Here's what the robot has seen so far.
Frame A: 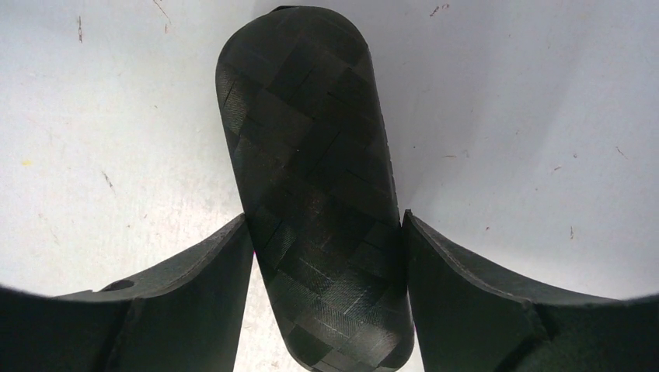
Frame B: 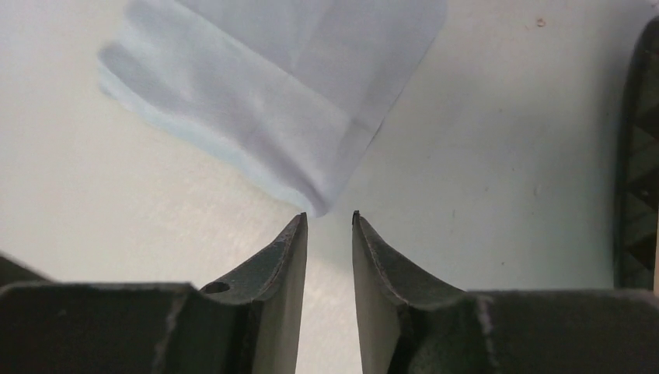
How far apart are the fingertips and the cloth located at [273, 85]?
0.079 metres.

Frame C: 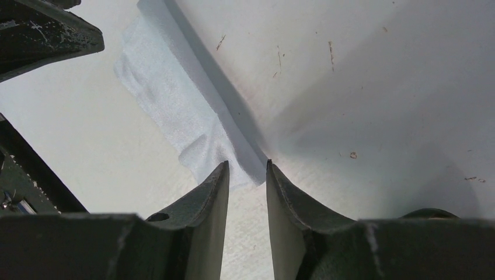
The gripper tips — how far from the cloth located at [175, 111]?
0.074 metres.

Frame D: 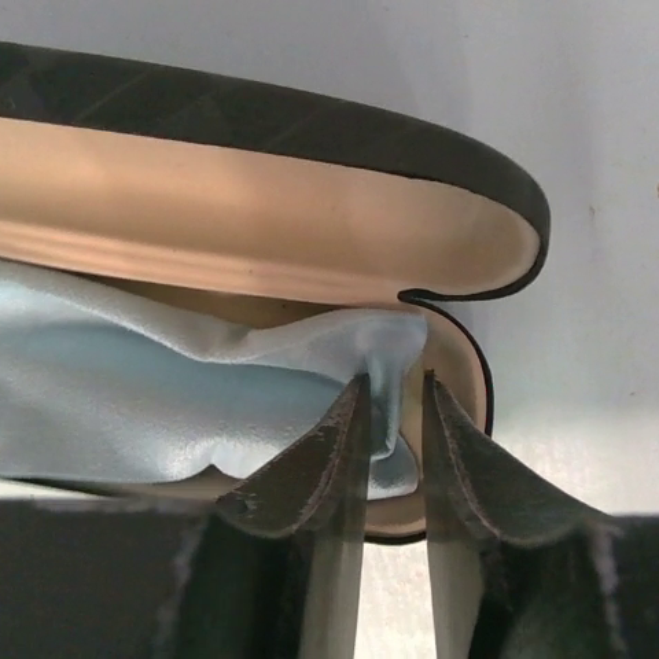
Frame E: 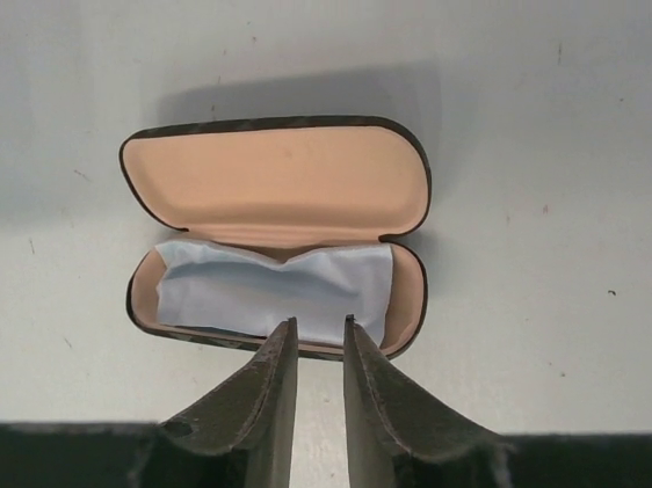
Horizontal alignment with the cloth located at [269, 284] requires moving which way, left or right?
Left.

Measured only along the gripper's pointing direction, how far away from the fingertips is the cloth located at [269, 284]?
0.074 metres.

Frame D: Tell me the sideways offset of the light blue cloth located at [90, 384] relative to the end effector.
Left: 0.078 metres.

